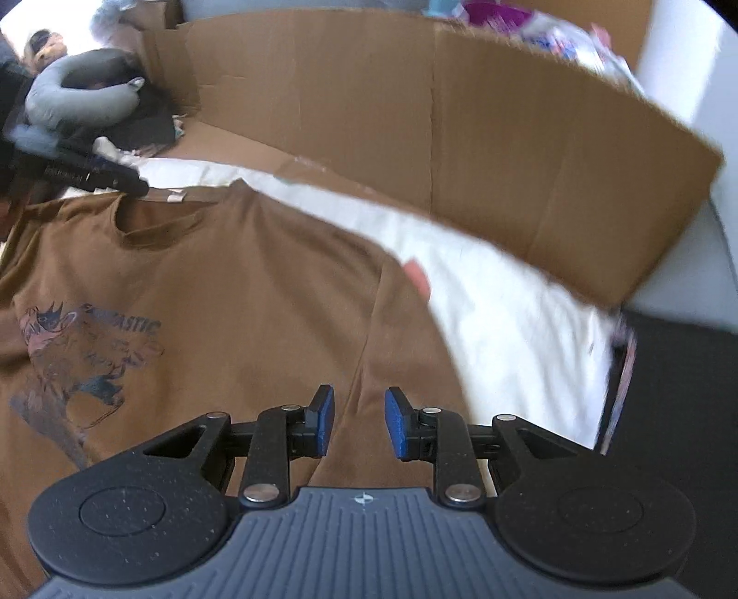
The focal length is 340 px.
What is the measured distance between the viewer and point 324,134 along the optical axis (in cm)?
38.8

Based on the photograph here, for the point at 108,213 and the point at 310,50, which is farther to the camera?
the point at 108,213

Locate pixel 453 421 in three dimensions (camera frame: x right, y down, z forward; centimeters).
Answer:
(2.4, 3.0, 8.8)

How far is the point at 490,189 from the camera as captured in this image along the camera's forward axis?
0.297 m

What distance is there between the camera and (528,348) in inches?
10.12

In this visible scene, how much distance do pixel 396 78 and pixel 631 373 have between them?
0.312m

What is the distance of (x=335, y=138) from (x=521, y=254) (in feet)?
0.849

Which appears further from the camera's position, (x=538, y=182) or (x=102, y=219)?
(x=102, y=219)

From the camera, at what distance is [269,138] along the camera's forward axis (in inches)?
18.25

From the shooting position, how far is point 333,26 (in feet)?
0.857

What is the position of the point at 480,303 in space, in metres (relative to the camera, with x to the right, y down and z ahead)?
(0.101, -0.008, 0.287)

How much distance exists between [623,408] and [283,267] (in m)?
0.288

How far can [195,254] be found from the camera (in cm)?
31.6

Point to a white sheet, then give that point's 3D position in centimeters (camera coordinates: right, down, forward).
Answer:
(497,295), at (11.8, -1.5, 28.7)

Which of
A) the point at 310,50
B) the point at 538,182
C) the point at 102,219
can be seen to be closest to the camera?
the point at 538,182

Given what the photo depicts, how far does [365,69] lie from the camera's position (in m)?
0.282

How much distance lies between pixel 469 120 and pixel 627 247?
0.177 meters

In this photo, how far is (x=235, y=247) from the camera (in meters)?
0.316
